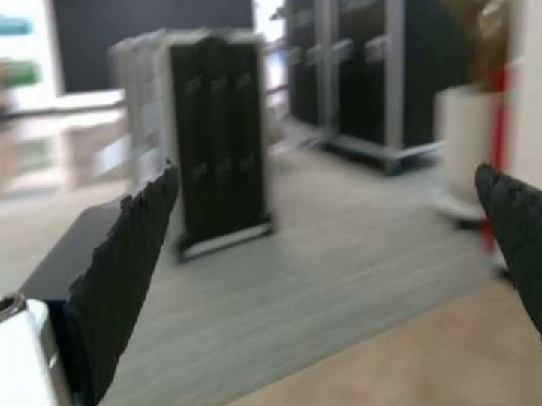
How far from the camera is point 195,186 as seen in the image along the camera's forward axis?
1.551 meters

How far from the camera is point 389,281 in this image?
139.8cm

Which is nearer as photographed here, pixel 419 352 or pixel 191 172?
pixel 419 352

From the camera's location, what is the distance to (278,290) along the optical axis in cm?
142.0

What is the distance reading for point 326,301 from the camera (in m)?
1.324

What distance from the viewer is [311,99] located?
10.112ft

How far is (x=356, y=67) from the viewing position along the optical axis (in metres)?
2.524

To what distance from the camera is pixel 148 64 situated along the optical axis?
151.3 cm

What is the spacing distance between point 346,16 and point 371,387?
210.9cm

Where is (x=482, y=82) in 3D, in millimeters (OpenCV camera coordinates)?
(1003, -427, 1631)

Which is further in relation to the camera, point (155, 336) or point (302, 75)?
point (302, 75)

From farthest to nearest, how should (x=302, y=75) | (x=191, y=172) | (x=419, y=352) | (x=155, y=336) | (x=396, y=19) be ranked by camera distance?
1. (x=302, y=75)
2. (x=396, y=19)
3. (x=191, y=172)
4. (x=155, y=336)
5. (x=419, y=352)

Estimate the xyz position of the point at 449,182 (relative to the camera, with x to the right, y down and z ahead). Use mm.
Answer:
(877, -74, 1724)

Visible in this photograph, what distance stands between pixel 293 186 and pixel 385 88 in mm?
791

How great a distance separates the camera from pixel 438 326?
1.123 meters

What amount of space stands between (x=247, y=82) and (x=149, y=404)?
38.41 inches

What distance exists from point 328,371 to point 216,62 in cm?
97.6

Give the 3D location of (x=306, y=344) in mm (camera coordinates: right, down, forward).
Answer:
(111, 327, 1136)

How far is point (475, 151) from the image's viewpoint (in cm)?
156.3

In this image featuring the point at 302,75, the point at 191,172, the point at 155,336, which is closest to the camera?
the point at 155,336

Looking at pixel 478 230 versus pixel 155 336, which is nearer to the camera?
pixel 155 336

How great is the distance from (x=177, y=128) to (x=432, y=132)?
6.207 ft

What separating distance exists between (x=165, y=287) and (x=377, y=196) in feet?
4.360
